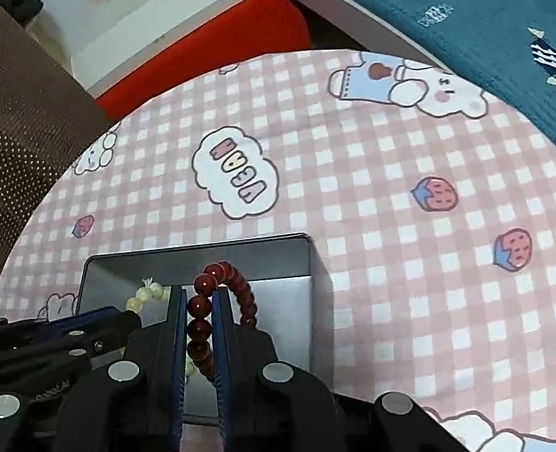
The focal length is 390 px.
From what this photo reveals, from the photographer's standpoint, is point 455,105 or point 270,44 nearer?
point 455,105

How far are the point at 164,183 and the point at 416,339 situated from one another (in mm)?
233

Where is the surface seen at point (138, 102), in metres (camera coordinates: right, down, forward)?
(-0.407, -0.368, 1.051)

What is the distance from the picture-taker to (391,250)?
0.242 metres

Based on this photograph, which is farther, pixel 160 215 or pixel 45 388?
pixel 160 215

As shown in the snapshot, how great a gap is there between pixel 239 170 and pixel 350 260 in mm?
115

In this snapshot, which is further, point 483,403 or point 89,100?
point 89,100

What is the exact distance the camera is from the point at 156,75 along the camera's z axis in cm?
101.8

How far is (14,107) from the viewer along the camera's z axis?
0.612 metres

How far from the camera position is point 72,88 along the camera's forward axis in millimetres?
872

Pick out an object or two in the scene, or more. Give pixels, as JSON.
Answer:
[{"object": "dark red bead bracelet", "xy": [199, 306]}]

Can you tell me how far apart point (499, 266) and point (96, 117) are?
3.315ft

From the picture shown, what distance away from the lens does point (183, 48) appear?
100.3 cm

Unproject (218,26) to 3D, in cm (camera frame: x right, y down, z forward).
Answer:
(-15.3, -57.6, 100.3)

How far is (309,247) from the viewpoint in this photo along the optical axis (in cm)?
18.7

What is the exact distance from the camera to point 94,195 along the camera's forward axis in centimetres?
34.0

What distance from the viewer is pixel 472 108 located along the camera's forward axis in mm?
263

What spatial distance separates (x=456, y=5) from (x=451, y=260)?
721 mm
